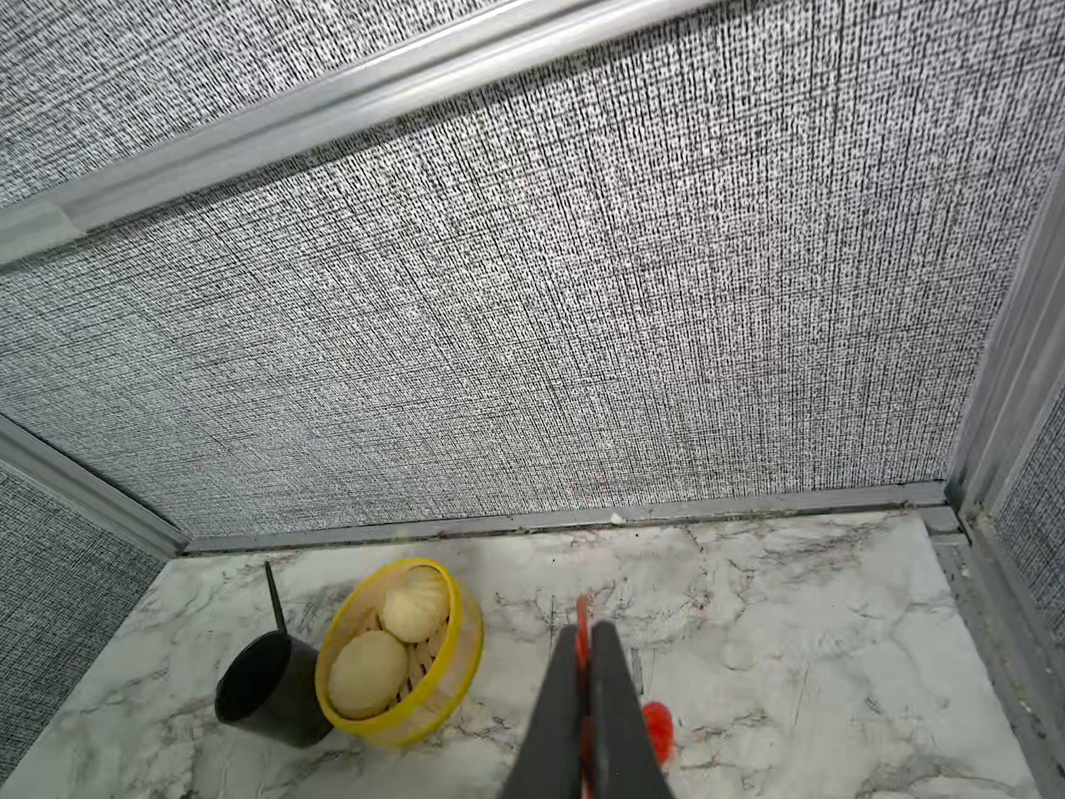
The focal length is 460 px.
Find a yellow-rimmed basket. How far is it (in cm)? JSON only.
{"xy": [416, 716], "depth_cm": 44.2}
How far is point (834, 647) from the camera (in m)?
0.41
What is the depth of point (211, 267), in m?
0.43
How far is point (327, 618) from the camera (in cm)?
60.1
